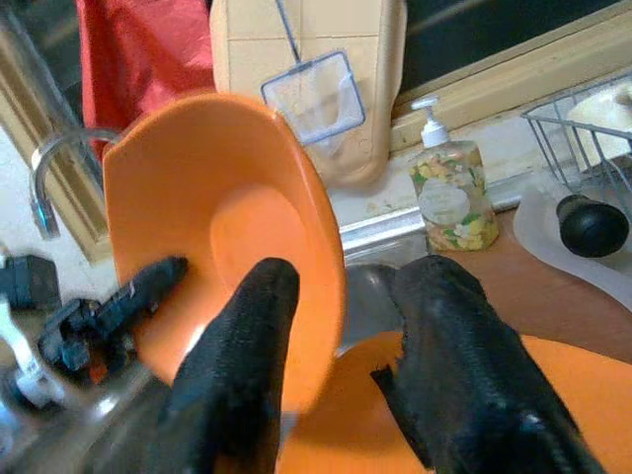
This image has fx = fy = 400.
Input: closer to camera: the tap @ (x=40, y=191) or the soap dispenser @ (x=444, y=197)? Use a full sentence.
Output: Of the tap @ (x=40, y=191) and the soap dispenser @ (x=444, y=197), the one in front from the camera's view is the soap dispenser.
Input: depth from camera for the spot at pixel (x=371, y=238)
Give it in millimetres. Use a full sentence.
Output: The spot at pixel (x=371, y=238) is at a depth of 596 mm.
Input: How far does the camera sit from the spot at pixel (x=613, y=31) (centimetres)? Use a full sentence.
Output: Measured from the camera, the spot at pixel (x=613, y=31) is 48.8 cm away.
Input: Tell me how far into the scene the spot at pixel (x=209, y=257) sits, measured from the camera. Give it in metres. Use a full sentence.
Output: From where the picture was taken, the spot at pixel (x=209, y=257) is about 0.311 m away.
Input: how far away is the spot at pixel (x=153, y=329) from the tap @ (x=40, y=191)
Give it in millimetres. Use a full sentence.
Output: A straight line from the tap @ (x=40, y=191) to the spot at pixel (x=153, y=329) would be 369 mm long.
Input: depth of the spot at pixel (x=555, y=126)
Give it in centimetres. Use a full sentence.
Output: The camera sees the spot at pixel (x=555, y=126) at a depth of 50.0 cm.
